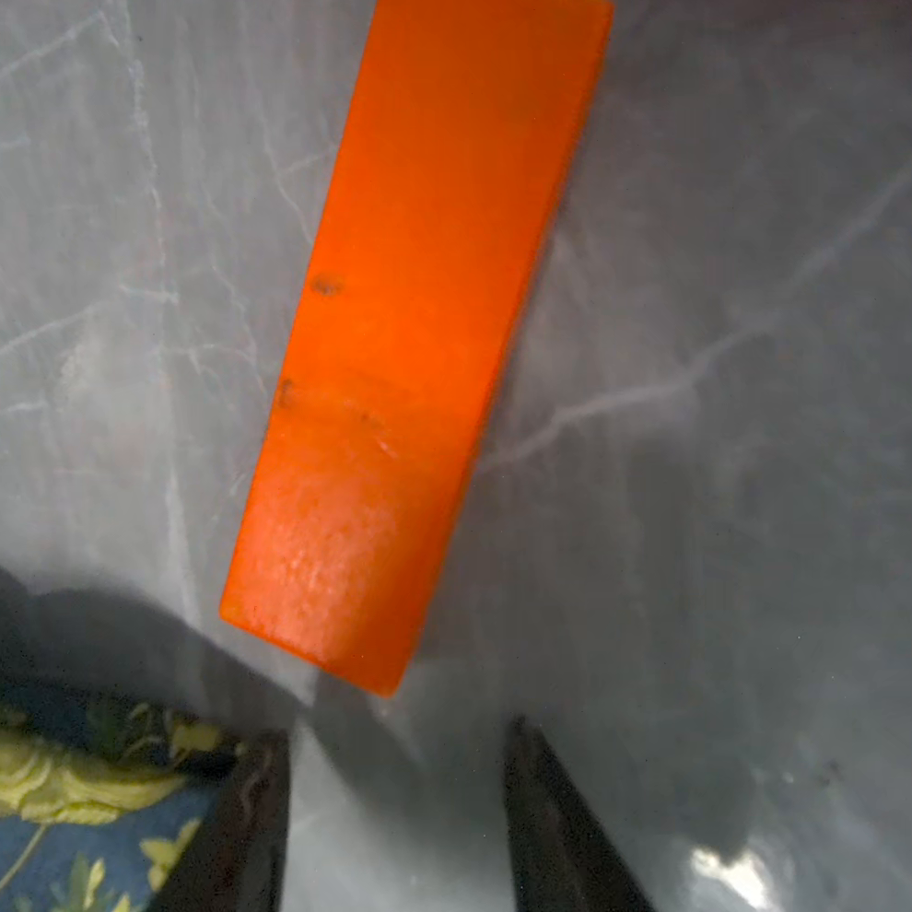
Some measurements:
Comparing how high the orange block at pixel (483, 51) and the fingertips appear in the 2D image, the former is higher.
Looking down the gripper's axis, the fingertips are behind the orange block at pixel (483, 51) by 2.3 centimetres.
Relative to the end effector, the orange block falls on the right.
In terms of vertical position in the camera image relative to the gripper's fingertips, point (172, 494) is further up.
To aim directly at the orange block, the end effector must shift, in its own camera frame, up.
